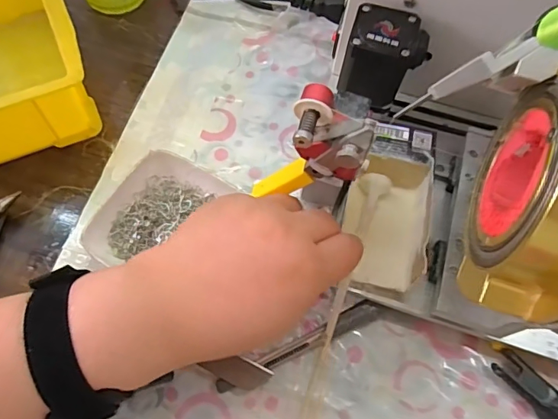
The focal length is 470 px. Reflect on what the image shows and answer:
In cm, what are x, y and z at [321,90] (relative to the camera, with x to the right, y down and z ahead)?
(2.1, -6.0, 23.1)

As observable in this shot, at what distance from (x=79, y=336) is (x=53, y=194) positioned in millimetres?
183

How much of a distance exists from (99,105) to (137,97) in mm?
33

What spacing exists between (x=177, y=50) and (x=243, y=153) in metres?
0.128

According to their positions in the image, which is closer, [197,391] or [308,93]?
[308,93]

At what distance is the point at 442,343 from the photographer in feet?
1.090

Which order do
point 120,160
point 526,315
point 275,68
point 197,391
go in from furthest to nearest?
point 275,68, point 120,160, point 197,391, point 526,315

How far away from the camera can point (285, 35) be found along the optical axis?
430mm

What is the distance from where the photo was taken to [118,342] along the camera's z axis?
215 millimetres

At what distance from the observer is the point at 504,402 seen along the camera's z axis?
12.40 inches

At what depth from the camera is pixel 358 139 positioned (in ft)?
0.739

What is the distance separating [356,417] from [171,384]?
0.120 m

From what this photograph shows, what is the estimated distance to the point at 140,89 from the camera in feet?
1.330

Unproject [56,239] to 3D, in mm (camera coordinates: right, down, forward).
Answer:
(-168, 22, 344)

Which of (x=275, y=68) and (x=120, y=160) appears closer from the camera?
(x=120, y=160)

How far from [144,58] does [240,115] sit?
0.111 metres

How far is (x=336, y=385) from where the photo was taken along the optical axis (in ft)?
1.033

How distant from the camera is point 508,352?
12.71 inches

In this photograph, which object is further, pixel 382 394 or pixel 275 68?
pixel 275 68

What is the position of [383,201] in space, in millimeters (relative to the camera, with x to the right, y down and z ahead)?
(73, -7, 333)

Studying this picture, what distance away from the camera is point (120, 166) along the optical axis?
36.9 centimetres

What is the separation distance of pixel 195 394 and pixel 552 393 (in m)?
0.225

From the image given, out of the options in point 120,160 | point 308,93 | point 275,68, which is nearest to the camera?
point 308,93
